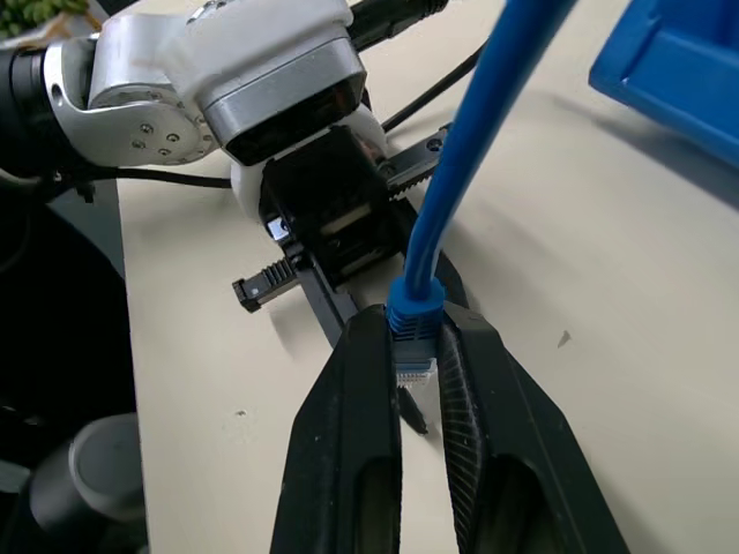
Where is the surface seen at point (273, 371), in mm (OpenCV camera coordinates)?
(-39, 41, 198)

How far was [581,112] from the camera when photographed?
0.233 metres

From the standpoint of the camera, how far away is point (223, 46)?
11.0cm

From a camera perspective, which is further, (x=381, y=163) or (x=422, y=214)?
(x=381, y=163)

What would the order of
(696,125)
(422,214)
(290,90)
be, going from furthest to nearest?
1. (696,125)
2. (290,90)
3. (422,214)

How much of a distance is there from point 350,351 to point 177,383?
0.538ft

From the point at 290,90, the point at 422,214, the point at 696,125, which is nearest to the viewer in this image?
the point at 422,214

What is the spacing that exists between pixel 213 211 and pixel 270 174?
0.129m

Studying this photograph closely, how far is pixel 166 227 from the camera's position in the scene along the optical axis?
274 mm

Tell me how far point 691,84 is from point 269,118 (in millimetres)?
155

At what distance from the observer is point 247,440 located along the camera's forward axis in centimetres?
18.6

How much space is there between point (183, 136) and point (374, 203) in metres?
0.111

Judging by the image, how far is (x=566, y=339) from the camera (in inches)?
6.65

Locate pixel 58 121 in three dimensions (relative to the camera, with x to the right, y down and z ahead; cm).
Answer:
(-13.8, -7.0, 20.4)

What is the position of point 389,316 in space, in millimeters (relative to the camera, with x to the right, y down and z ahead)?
(5, 8, 86)

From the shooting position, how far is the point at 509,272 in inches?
7.54

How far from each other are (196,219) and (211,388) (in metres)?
0.111

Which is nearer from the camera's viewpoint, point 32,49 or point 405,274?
point 405,274

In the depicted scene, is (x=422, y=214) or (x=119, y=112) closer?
(x=422, y=214)

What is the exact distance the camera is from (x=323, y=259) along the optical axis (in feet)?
0.540

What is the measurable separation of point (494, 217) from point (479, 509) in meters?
0.164

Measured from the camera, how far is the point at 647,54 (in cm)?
17.5

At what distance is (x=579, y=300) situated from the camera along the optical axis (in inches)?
6.95
